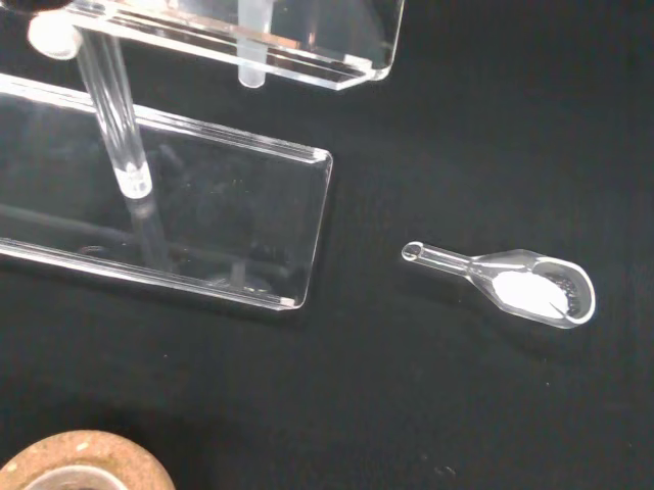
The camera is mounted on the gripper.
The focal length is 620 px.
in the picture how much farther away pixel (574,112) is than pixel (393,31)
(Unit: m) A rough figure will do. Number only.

0.24

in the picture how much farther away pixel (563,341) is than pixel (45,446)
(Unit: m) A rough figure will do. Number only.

0.09

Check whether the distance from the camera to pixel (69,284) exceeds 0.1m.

yes

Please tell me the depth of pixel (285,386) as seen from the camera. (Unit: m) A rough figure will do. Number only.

0.31

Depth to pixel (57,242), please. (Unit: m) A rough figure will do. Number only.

0.32

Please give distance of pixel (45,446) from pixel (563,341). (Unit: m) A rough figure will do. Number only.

0.26

